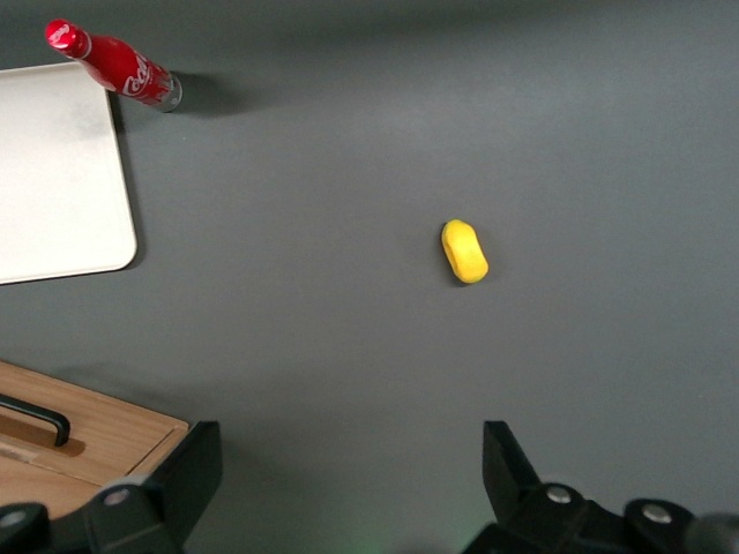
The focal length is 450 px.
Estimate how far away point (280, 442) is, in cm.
64.0
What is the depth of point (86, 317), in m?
0.61
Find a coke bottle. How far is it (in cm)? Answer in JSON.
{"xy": [111, 62], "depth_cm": 43.6}
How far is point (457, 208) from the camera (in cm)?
59.7
